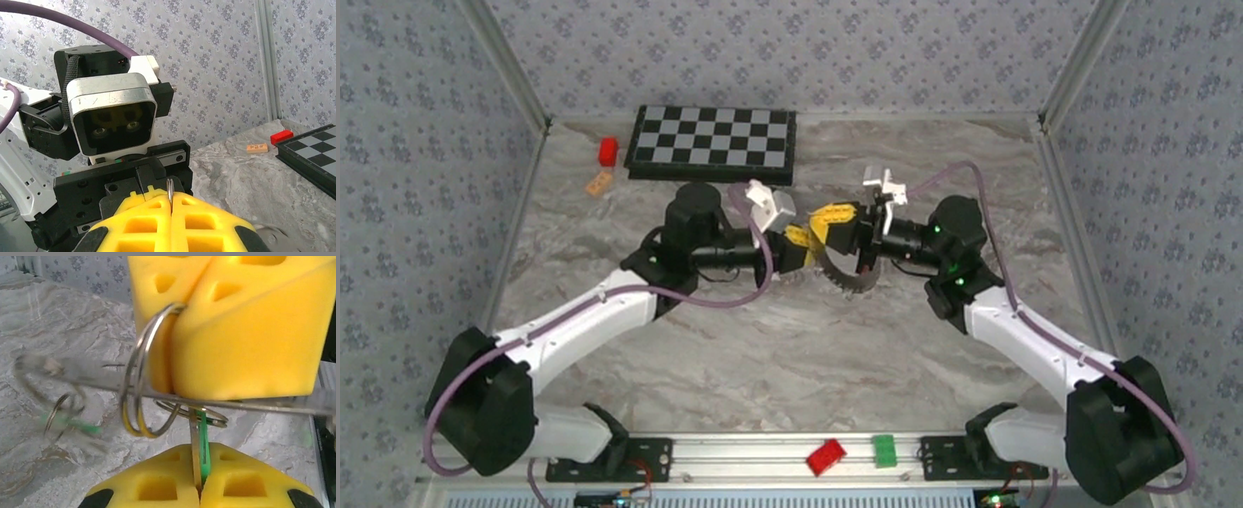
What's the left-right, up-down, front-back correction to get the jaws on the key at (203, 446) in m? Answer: Right by 0.00 m, up by 0.02 m and back by 0.01 m
